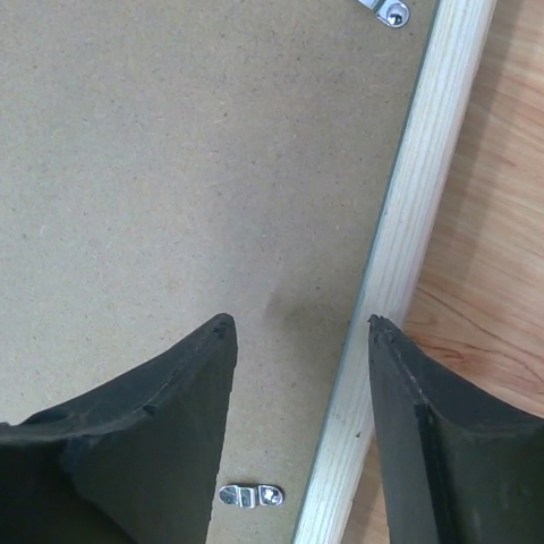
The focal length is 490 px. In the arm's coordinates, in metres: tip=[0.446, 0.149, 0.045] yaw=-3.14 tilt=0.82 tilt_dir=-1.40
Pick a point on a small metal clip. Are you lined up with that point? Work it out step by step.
Small metal clip: at (238, 495)
Spot straight below the gripper: (313, 316)
Gap right in the image ≈ -0.028 m
Gap up in the image ≈ -0.068 m
Image right, in the arm's axes = (cos(yaw), sin(yaw)) = (cos(-3.14), sin(-3.14)) = (-1.000, -0.002)
Image up, in the arm's axes = (-sin(yaw), cos(yaw)) = (0.002, -1.000)
Move = gap right × image right + gap up × image up = -0.028 × (-1.000, -0.002) + (-0.068) × (0.002, -1.000) = (0.028, 0.068) m
Goal = tip + move = (0.446, 0.149) + (0.028, 0.068) = (0.474, 0.217) m
Length of the move = √(0.028² + 0.068²) = 0.074 m
Lined up (within 0.02 m)? 0.074 ≥ 0.02, so no
